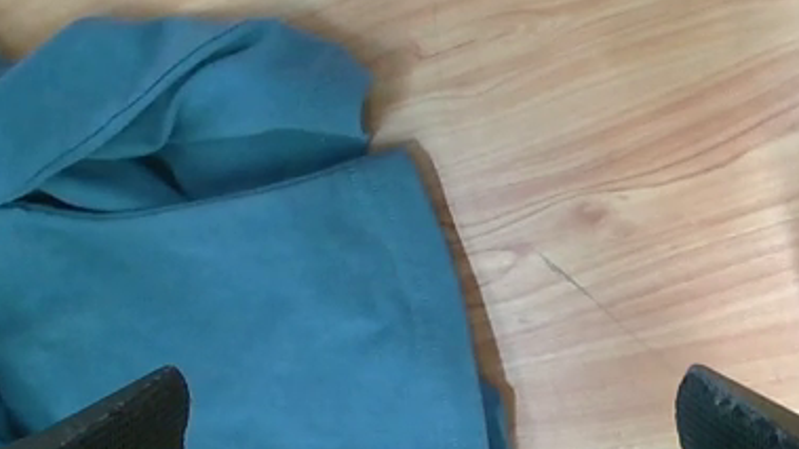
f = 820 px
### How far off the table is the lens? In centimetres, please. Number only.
27.7

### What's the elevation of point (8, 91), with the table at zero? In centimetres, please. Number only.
3.5

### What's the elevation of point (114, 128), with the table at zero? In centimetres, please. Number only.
3.2

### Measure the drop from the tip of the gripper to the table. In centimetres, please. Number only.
15.0

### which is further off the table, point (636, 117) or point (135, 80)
point (135, 80)

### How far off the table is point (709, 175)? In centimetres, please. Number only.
0.0

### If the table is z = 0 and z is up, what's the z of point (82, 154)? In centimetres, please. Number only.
3.5

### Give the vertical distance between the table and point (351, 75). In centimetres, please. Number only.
1.6

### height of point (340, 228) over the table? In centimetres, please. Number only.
1.5

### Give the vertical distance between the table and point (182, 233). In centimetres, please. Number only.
2.9

